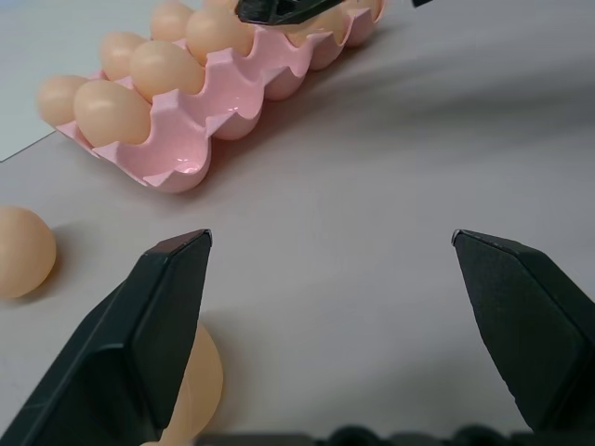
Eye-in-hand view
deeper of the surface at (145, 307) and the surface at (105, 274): surface at (105, 274)
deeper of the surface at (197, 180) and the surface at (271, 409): surface at (197, 180)
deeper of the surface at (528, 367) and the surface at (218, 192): surface at (218, 192)
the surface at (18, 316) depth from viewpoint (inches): 6.6
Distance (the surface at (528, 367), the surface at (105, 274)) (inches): 6.8
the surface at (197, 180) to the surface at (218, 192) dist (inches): 0.5
